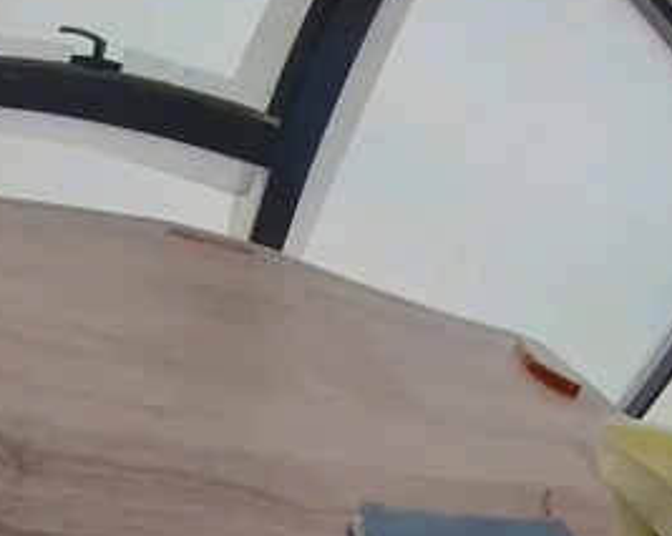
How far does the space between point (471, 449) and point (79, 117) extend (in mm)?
958

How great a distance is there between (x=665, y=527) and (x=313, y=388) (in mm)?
227

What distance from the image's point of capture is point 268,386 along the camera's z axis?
24.2 cm

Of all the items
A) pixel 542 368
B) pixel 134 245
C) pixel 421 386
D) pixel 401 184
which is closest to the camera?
pixel 421 386

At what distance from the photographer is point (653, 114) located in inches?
38.78

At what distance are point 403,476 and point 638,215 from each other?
4.326ft

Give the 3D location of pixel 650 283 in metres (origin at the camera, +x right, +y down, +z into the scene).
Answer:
(1.121, -0.026, 1.140)

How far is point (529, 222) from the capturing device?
1.030 m

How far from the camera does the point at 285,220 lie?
34.10 inches

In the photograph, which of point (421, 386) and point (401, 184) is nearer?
point (421, 386)

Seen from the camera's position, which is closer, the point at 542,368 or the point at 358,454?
the point at 358,454

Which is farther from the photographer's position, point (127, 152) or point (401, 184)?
point (401, 184)

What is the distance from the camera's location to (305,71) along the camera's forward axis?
787mm

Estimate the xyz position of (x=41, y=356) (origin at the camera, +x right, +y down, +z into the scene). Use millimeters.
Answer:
(-174, 39, 196)

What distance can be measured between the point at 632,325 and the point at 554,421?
1192 millimetres

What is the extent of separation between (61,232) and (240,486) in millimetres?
380

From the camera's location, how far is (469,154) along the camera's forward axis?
0.966 metres

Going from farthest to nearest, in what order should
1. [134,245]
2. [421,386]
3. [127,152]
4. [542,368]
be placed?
[127,152]
[542,368]
[134,245]
[421,386]

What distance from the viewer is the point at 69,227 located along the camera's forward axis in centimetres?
41.6

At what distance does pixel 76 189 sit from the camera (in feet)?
2.722

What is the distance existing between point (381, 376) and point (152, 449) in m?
0.200

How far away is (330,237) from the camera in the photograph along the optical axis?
987 mm

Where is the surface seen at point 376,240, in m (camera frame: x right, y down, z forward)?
(0.101, -0.072, 0.999)
